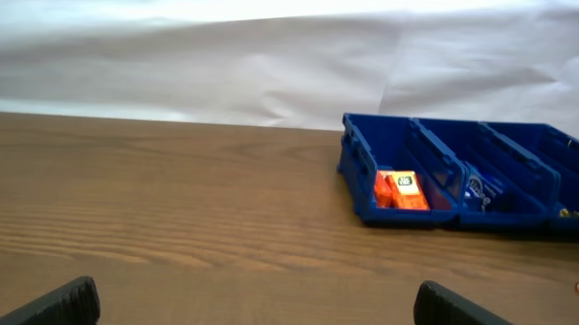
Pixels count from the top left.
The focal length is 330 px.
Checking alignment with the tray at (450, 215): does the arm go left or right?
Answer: right
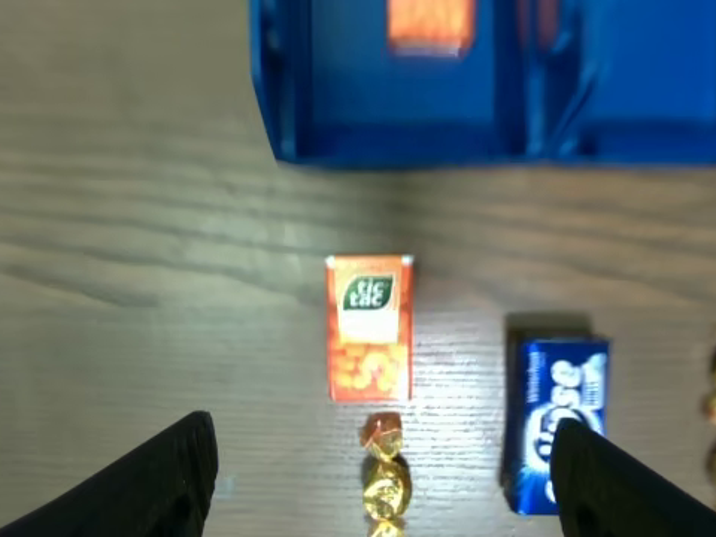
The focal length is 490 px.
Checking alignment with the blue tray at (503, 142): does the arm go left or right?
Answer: right
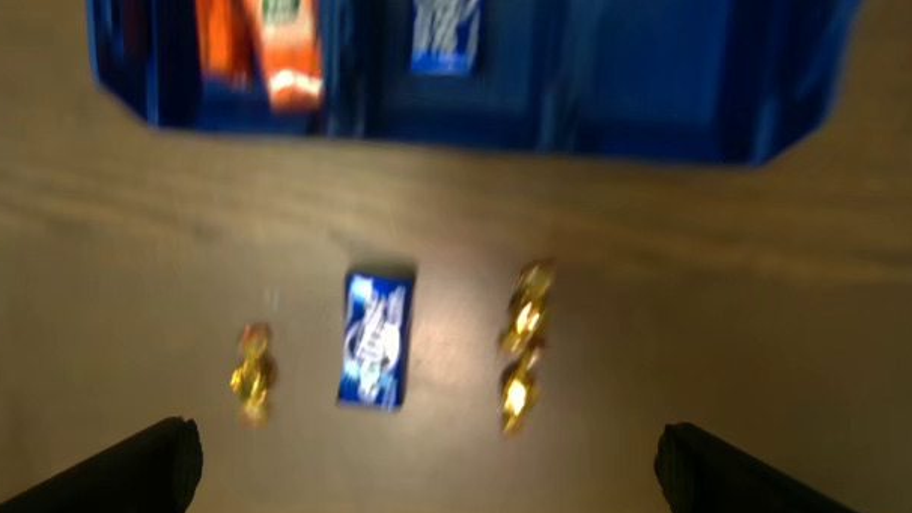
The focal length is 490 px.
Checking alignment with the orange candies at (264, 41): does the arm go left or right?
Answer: left
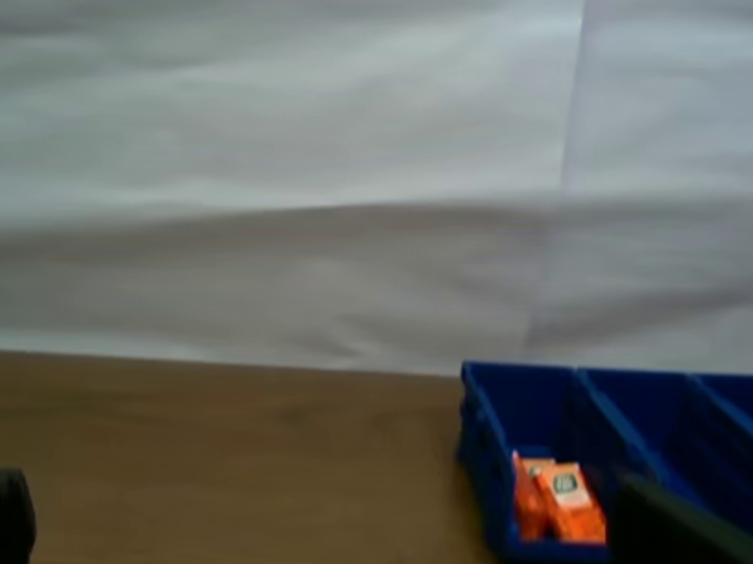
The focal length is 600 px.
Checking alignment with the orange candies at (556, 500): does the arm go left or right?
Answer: right
